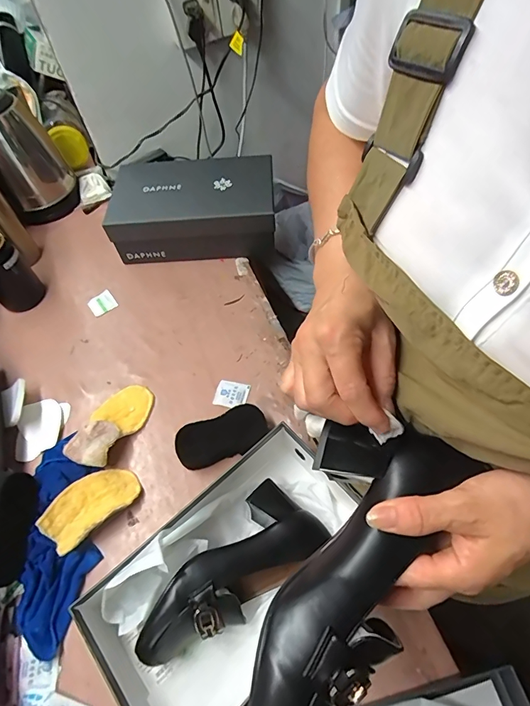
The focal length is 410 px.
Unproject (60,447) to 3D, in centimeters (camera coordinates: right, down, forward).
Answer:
(-29.1, 13.4, 58.1)

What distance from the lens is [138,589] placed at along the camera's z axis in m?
0.45

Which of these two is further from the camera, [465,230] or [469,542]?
[469,542]

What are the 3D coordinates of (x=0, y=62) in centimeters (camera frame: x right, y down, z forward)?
(-60.9, -66.9, 93.6)

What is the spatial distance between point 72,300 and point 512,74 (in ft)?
2.41

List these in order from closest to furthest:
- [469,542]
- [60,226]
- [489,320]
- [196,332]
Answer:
1. [489,320]
2. [469,542]
3. [196,332]
4. [60,226]

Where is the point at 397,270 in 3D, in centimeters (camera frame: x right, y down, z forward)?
(7.7, -4.8, 23.6)

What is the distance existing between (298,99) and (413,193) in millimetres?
866

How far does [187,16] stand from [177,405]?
68.6 cm

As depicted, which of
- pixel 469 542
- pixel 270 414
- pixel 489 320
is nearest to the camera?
pixel 489 320

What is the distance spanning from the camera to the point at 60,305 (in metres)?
0.74

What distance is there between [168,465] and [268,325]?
0.28 m

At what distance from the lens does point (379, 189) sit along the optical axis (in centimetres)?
24.2

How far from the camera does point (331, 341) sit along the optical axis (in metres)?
0.27

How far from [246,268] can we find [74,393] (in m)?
0.37

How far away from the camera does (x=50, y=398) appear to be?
2.103ft

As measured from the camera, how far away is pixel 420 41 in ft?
0.67

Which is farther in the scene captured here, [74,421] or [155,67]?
[155,67]

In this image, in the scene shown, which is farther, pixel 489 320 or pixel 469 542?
pixel 469 542

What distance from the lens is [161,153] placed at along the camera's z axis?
909mm

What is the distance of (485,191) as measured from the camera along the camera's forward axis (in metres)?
0.20

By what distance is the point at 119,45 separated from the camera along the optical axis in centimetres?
92.5

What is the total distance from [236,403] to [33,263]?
0.52 m
